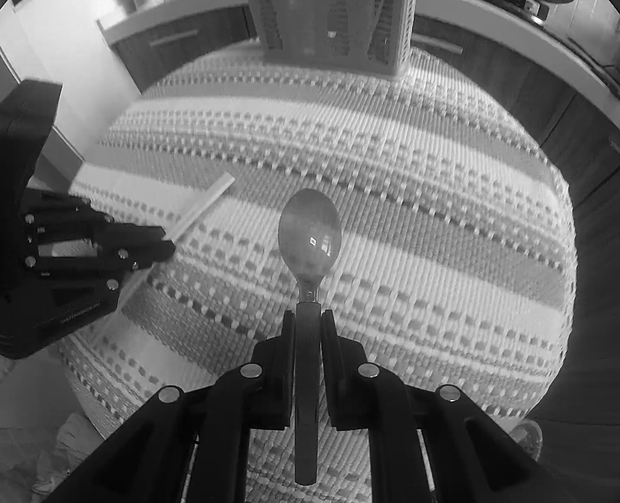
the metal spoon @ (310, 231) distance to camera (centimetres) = 14
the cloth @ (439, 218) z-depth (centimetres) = 18
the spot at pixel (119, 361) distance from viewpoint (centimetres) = 16
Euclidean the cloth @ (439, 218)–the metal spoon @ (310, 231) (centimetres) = 11
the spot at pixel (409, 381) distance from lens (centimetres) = 14
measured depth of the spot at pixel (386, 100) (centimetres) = 23
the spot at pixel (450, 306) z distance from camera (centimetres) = 16
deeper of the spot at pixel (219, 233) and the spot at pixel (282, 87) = spot at pixel (282, 87)
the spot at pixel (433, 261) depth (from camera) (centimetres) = 17
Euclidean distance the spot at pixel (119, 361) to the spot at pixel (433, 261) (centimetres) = 26
